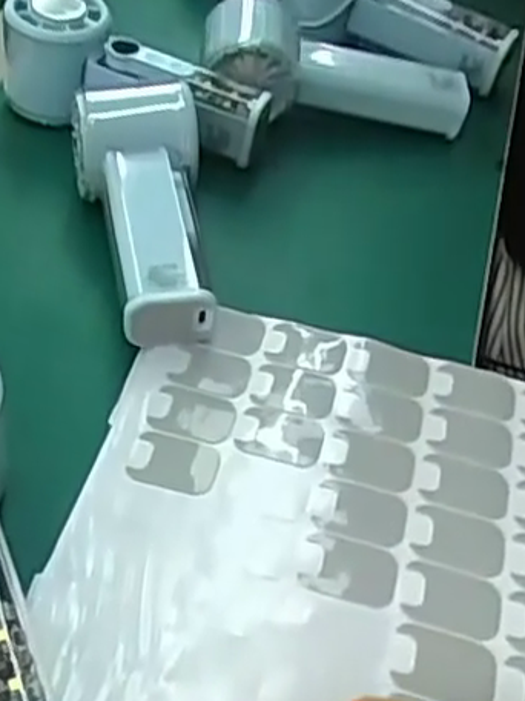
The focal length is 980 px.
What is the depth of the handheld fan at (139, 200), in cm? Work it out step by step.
Edge pixels: (130, 87), (157, 345)
Actual size ≈ 12.3 cm
Size in pixels = √((157 - 130)² + (345 - 87)²) = 259 px
Distance = focal length · actual size / size in pixels = 980 · 12.3 / 259 = 46.5 cm
